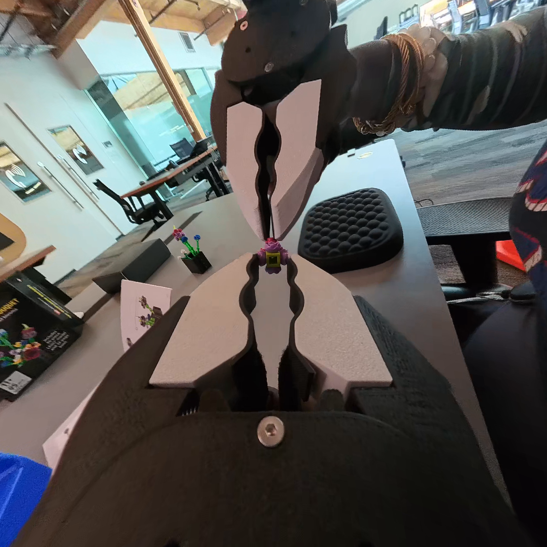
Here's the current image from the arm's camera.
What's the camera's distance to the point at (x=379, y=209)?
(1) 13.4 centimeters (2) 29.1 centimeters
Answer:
2
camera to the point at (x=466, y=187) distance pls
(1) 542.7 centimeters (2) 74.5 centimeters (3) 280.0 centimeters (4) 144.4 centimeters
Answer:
4
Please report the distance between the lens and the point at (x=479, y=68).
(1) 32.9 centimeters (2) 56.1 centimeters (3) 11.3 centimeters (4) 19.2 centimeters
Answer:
4
